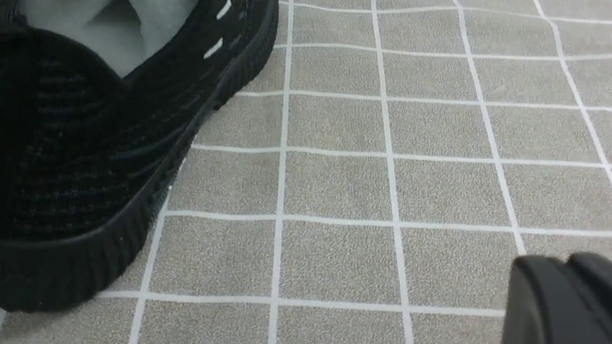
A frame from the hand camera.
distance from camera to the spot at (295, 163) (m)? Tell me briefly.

0.306 m from the camera.

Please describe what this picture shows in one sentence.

The picture shows a grey surface marked with white grid lines, with a black object with a ribbed rim and some whitish material at the upper left, and part of a dark ridged object at the lower right.

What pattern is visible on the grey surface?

A grid of white lines

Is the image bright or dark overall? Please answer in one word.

Bright

